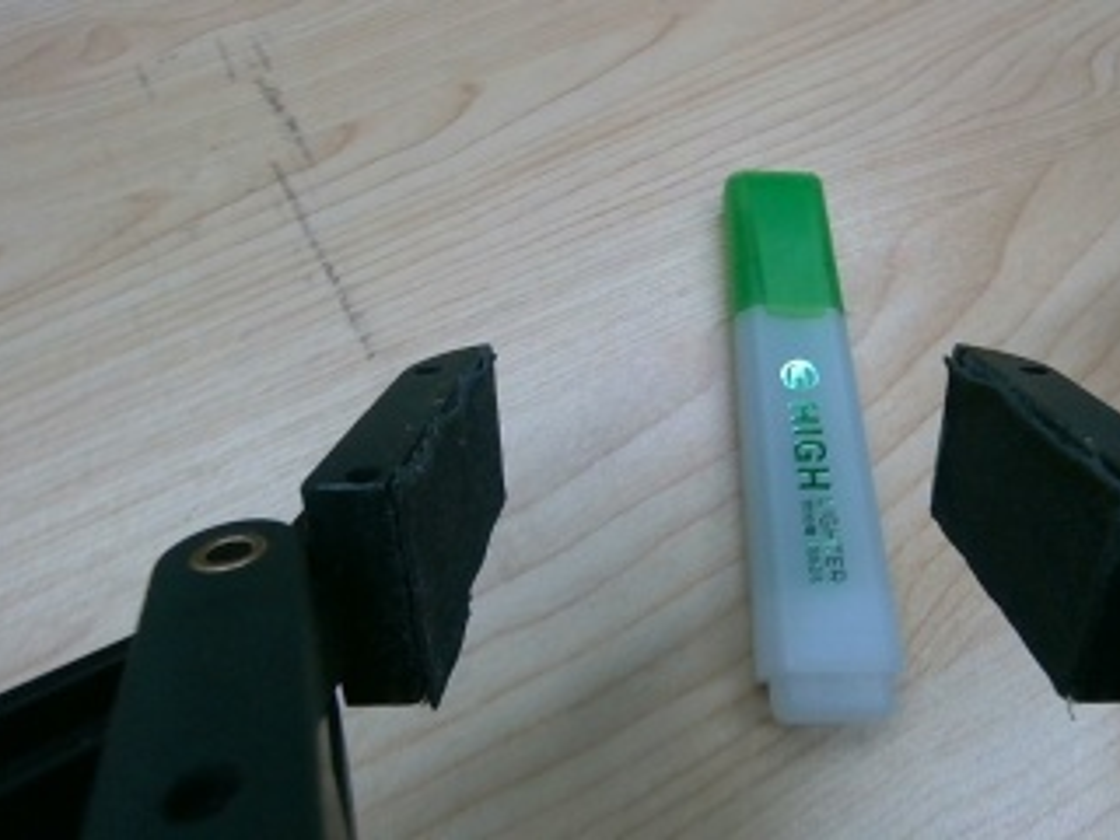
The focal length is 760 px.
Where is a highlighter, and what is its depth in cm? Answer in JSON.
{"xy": [824, 631], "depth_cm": 12.9}
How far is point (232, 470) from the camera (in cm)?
15.2
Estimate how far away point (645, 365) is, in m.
0.168
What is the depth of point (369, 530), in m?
0.072
